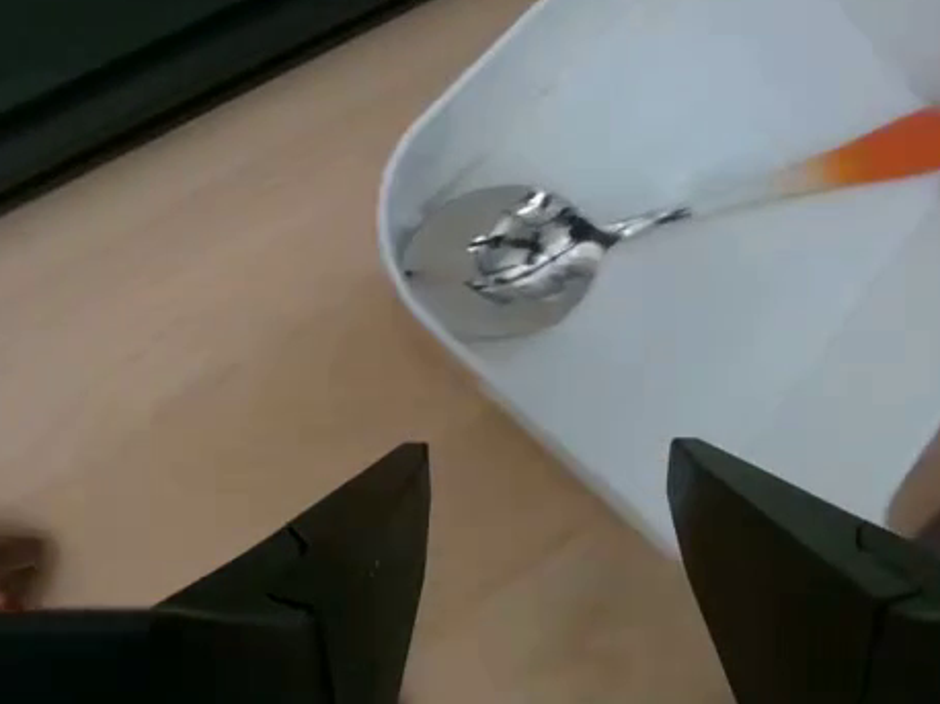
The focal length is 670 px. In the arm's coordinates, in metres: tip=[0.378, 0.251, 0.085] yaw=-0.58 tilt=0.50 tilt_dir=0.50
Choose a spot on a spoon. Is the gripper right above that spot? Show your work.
Spoon: at (684, 212)
Spot straight below the gripper: (446, 436)
Offset right in the picture ≈ 0.073 m
Offset up in the picture ≈ 0.068 m
Picture right, in the arm's axes = (cos(yaw), sin(yaw)) = (cos(-0.58), sin(-0.58)) = (0.836, -0.548)
Picture up, in the arm's axes = (-sin(yaw), cos(yaw)) = (0.548, 0.836)
Move = offset right × picture right + offset up × picture up = 0.073 × (0.836, -0.548) + 0.068 × (0.548, 0.836) = (0.098, 0.017) m
Goal = tip + move = (0.378, 0.251) + (0.098, 0.017) = (0.476, 0.268) m
Length of the move = √(0.098² + 0.017²) = 0.099 m
Lined up (within 0.02 m)? 0.099 ≥ 0.02, so no
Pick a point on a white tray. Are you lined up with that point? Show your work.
White tray: at (889, 399)
Spot straight below the gripper: (446, 436)
Offset right in the picture ≈ 0.143 m
Offset up in the picture ≈ 0.010 m
Picture right, in the arm's axes = (cos(yaw), sin(yaw)) = (cos(-0.58), sin(-0.58)) = (0.836, -0.548)
Picture up, in the arm's axes = (-sin(yaw), cos(yaw)) = (0.548, 0.836)
Move = offset right × picture right + offset up × picture up = 0.143 × (0.836, -0.548) + 0.010 × (0.548, 0.836) = (0.125, -0.070) m
Goal = tip + move = (0.378, 0.251) + (0.125, -0.070) = (0.503, 0.181) m
Length of the move = √(0.125² + (-0.070)²) = 0.143 m
Lined up (within 0.02 m)? 0.143 ≥ 0.02, so no
